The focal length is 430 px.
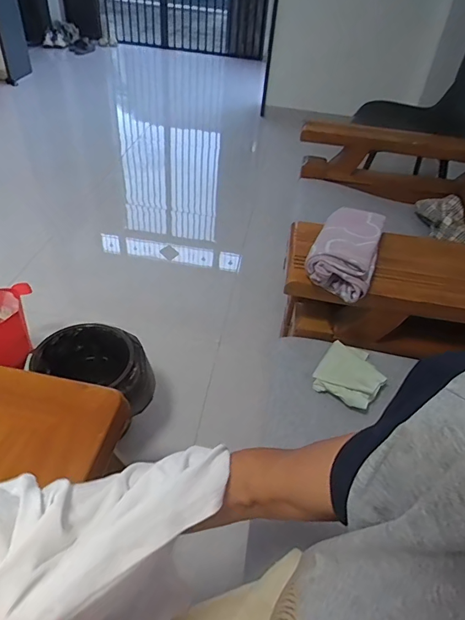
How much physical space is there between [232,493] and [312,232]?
1.957 ft

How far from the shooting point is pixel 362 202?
138.5 cm

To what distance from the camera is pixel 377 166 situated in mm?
1558

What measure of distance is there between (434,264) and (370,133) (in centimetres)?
61.1

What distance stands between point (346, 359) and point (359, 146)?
2.501 feet

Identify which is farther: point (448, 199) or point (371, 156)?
point (371, 156)

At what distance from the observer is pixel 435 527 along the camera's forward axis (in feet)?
0.739

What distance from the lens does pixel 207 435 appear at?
105.3 cm

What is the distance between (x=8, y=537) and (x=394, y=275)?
68.7cm

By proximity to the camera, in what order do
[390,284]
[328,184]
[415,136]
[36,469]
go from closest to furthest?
1. [36,469]
2. [390,284]
3. [415,136]
4. [328,184]

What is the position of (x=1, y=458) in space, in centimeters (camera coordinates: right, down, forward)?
(-33.8, 21.7, 62.7)

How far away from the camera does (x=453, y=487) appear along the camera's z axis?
0.223 metres

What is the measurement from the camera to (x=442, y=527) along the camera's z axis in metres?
0.223

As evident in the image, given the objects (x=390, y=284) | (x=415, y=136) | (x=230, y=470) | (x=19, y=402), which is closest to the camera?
(x=230, y=470)

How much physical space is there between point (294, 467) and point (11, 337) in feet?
2.878

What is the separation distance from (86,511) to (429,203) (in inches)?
46.72

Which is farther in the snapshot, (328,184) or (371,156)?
(371,156)

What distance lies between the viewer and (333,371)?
762 millimetres

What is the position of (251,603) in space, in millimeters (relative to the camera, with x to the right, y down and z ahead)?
(21, 327, 477)

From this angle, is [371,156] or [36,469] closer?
[36,469]

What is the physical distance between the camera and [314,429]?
0.732 m

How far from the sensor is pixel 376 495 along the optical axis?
287mm

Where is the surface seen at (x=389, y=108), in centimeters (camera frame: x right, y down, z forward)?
(59.9, -76.7, 163.3)
